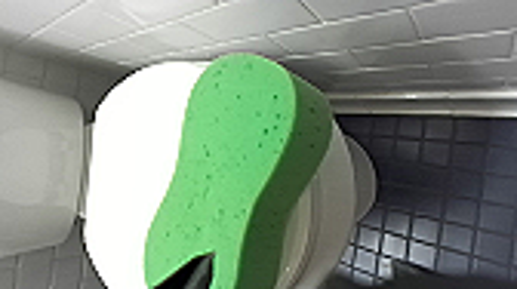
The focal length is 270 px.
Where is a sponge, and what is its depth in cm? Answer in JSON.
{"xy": [256, 121], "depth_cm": 19.0}
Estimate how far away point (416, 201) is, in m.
0.57
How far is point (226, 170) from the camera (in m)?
0.20
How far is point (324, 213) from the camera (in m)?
0.25
